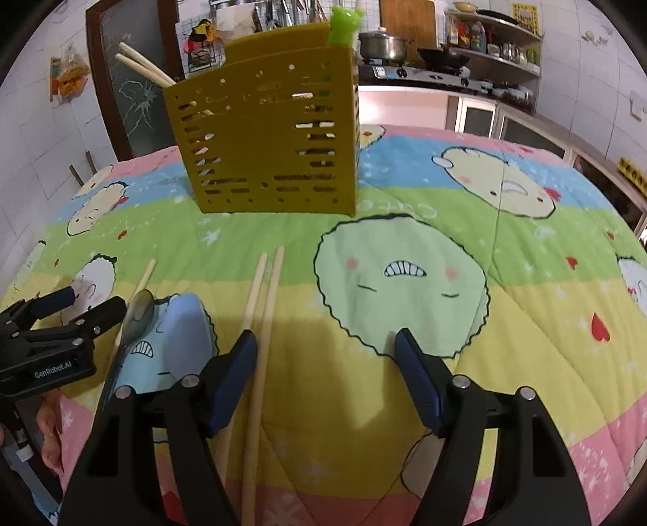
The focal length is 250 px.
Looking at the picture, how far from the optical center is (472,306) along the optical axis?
12.8 cm

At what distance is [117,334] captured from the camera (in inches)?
5.08

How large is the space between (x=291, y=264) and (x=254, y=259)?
28mm

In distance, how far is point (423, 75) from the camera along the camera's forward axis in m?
0.879

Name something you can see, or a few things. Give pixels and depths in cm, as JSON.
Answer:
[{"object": "light blue spoon", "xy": [187, 328], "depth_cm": 12.4}, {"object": "yellow utensil holder", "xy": [266, 146], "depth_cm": 16.6}, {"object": "metal spoon", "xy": [135, 316], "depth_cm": 13.4}]

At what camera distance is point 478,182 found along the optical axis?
0.216 m

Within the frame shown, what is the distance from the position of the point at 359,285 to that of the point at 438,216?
9.6cm

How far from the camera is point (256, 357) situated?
0.385ft

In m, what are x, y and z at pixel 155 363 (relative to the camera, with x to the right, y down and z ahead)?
(-0.102, 0.059, 0.116)

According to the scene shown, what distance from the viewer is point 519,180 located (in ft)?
0.710

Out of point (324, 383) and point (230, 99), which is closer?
point (324, 383)

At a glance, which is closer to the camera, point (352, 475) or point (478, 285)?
point (352, 475)

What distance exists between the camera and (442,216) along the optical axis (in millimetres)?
183

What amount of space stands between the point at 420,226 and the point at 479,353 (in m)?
0.103

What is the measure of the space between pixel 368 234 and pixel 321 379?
10.4 centimetres

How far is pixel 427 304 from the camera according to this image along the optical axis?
13.2 centimetres

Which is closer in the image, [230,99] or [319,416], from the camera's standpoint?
[319,416]

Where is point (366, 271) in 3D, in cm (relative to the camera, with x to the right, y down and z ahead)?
(2.6, 0.4, 15.2)
